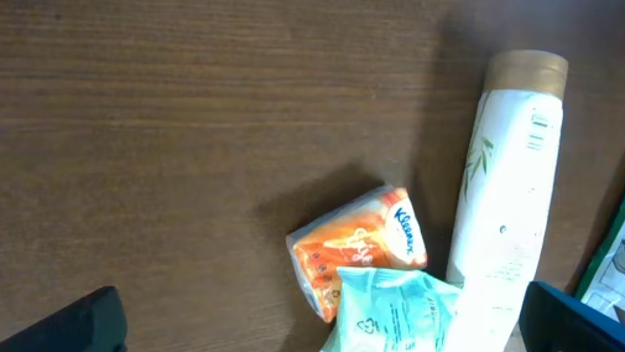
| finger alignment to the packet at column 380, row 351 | right 3.0 cm / down 11.1 cm |
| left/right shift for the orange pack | right 2.4 cm |
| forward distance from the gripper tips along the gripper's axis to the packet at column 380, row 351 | 7.7 cm |
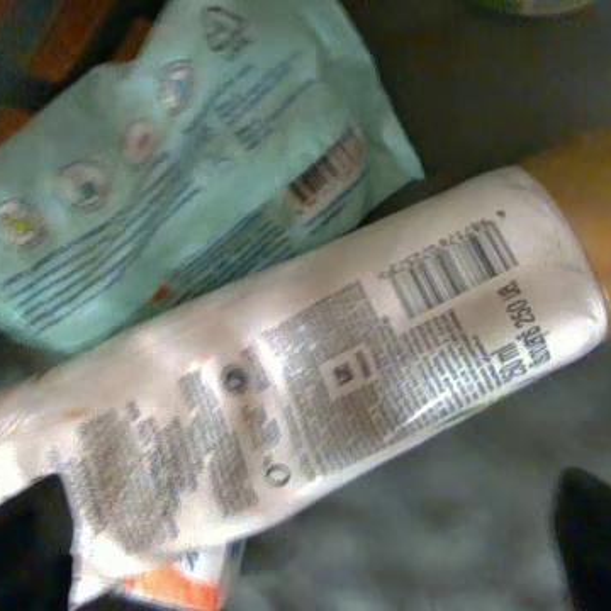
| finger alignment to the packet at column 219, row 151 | left 2.4 cm / up 4.6 cm |
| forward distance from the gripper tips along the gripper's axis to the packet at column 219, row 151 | 7.4 cm |
